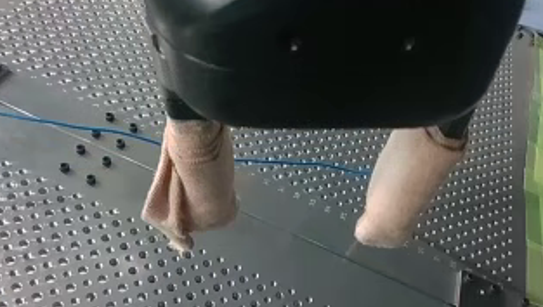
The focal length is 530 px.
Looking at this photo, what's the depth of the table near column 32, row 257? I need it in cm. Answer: 48.2
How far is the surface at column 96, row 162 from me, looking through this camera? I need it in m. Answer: 0.572
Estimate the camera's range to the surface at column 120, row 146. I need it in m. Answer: 0.594
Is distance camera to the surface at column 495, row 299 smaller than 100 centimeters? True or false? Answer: true
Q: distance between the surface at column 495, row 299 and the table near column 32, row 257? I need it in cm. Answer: 48.9
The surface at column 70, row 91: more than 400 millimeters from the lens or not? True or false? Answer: true
